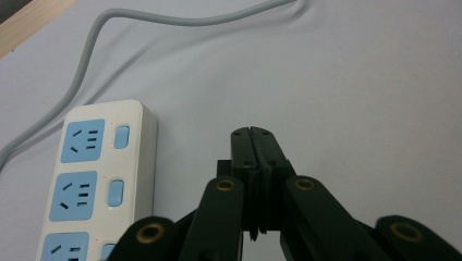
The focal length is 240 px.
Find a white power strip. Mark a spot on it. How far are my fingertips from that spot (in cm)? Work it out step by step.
Where the fingertips would meet: at (251, 146), depth ~ 11.4 cm
White power strip: at (101, 175), depth ~ 17.3 cm
Ahead = object depth - fingertip depth = 17.3 - 11.4 = 5.9 cm
Right of the fingertips ~ -10.4 cm
Down from the fingertips ~ 2.6 cm
Straight-line distance = sqrt(ahead**2 + right**2 + down**2) = sqrt(5.9**2 + (-10.4)**2 + 2.6**2) = 12.2 cm
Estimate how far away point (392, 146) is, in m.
0.176
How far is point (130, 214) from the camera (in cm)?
16.0
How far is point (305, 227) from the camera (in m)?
0.057
